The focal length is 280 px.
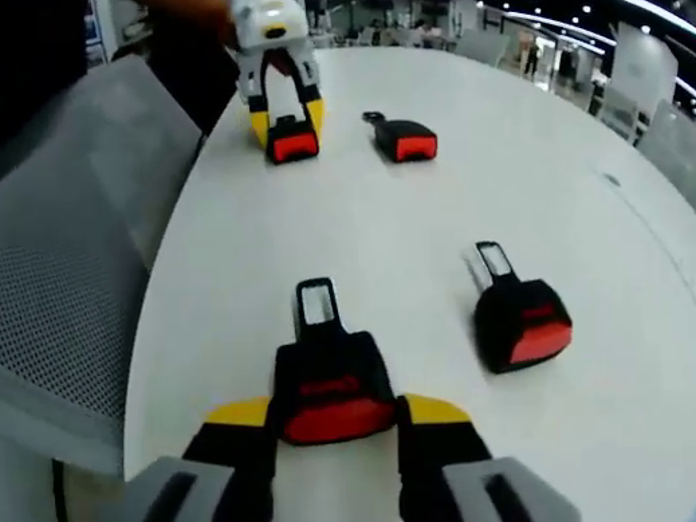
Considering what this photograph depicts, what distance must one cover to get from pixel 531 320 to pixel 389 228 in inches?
4.66

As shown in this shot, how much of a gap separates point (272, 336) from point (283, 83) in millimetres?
651

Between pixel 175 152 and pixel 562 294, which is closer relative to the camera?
pixel 562 294

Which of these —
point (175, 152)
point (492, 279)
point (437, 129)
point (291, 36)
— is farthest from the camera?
point (437, 129)

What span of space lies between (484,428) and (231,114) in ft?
1.806

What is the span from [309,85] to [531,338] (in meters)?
0.322

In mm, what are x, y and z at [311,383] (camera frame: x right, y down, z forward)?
(-15, 51, 110)

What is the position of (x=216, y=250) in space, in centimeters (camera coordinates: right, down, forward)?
(-9.7, -0.9, 19.5)

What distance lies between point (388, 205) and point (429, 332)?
11.2 centimetres

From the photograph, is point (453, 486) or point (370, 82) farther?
point (370, 82)

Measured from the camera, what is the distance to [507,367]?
0.118 m

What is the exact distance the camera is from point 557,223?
21.2 cm

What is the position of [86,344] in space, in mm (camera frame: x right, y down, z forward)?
(-165, 51, 116)

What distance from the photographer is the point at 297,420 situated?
98mm

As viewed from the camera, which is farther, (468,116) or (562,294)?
(468,116)

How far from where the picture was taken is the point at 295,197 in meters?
0.234

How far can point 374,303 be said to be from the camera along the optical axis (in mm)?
161

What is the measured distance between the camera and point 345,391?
0.348 ft

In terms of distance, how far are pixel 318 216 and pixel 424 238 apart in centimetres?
8.1

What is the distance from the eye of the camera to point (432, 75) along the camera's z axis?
641 millimetres

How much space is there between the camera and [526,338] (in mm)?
112

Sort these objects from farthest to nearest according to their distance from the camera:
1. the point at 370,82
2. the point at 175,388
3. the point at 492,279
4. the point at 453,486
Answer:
1. the point at 370,82
2. the point at 492,279
3. the point at 175,388
4. the point at 453,486

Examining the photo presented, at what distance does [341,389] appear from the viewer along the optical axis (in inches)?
4.20
